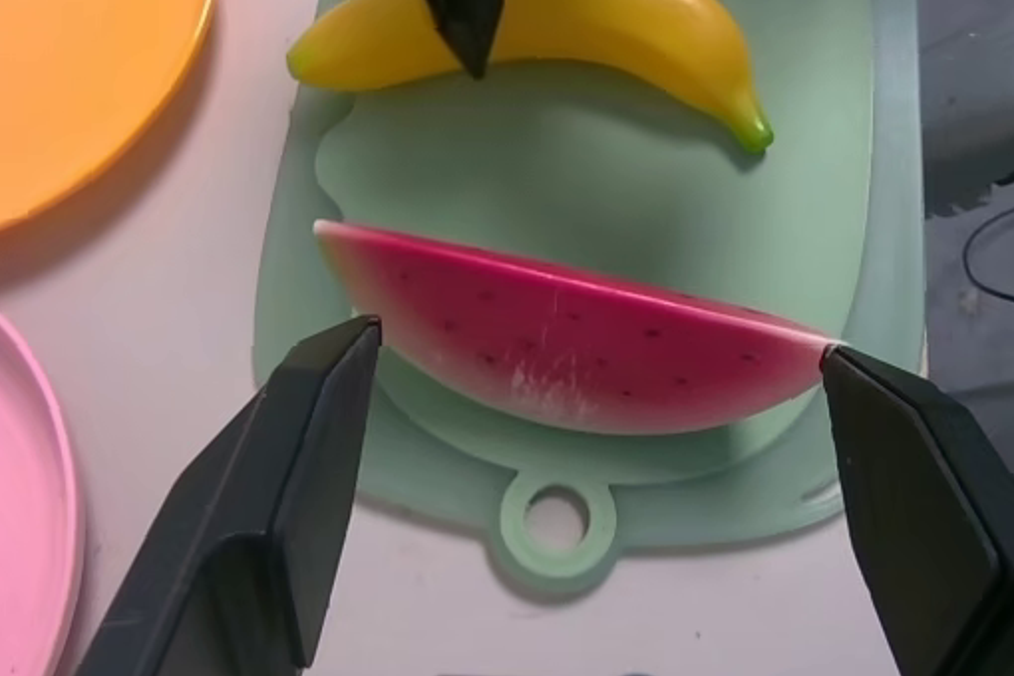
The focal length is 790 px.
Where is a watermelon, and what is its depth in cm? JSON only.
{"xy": [557, 344], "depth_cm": 18.8}
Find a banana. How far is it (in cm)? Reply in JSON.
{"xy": [583, 4], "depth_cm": 24.2}
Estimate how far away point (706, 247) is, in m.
0.241
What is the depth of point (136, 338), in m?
0.248
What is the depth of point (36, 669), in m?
0.209
